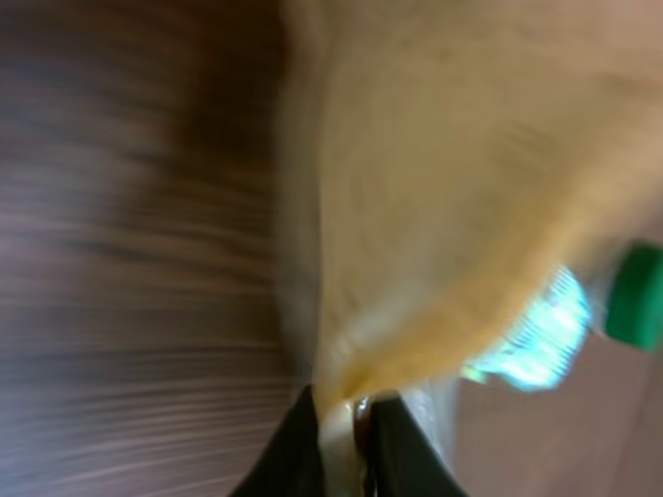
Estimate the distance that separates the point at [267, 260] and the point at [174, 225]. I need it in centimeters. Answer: Approx. 4.2 centimeters
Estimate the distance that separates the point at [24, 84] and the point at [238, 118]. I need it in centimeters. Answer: Approx. 6.3 centimeters
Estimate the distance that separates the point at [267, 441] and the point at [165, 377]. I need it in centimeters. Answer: Approx. 6.8 centimeters
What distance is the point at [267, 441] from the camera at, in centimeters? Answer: Approx. 21.3 centimeters
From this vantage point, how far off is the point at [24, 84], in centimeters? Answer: Approx. 12.3 centimeters
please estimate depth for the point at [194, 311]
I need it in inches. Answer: Approx. 6.8 inches
